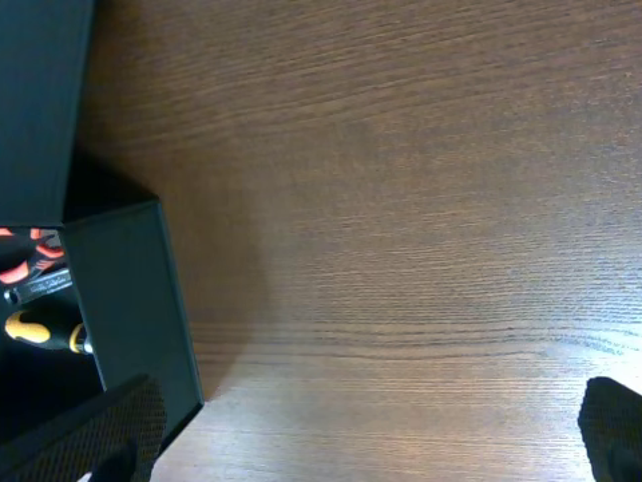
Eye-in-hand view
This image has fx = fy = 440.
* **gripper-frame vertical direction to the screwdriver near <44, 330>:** down
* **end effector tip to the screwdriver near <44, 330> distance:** 366 millimetres
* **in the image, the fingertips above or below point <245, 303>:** below
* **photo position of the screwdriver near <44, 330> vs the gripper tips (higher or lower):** higher
